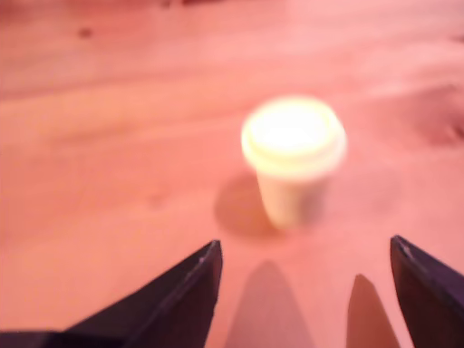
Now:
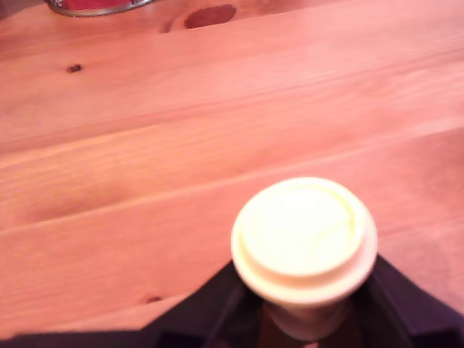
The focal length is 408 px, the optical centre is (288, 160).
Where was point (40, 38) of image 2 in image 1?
[51, 7]
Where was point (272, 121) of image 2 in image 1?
[256, 81]
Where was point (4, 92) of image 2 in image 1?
[22, 49]
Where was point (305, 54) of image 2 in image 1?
[287, 31]
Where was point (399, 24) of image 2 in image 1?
[368, 11]
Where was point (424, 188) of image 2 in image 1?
[375, 132]
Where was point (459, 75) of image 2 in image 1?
[412, 53]
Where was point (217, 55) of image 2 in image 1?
[211, 28]
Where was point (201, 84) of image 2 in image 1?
[197, 50]
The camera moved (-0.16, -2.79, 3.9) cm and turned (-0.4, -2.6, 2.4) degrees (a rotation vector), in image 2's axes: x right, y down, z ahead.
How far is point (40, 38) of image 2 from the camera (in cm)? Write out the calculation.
Same point in image 1: (51, 7)
Lens distortion: small
Without the rotation = (51, 7) rotated by (0.4, 2.6, -2.4) degrees = (69, 17)
Parallax in x = 69 - 40 = 29 px
Pixels from centre = 69 - 288 = -219 px
Depth = (focal length × move right - pixels from centre × move ahead) / parallax = (408 × (-0.16) - (-219) × 3.9) / 29 = (-65.28 - (-854.1)) / 29 = 788.82 / 29 = 27.2 cm
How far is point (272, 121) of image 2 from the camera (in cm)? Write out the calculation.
Same point in image 1: (256, 81)
Lens distortion: small
Without the rotation = (256, 81) rotated by (0.4, 2.6, -2.4) degrees = (271, 79)
Parallax in y = 79 - 121 = -42 px
Pixels from centre = 79 - 160 = -81 px
Depth = (focal length × move down - pixels from centre × move ahead) / parallax = (408 × (-2.79) - (-81) × 3.9) / (-42) = (-1138.32 - (-315.9)) / (-42) = -822.42 / (-42) = 19.6 cm
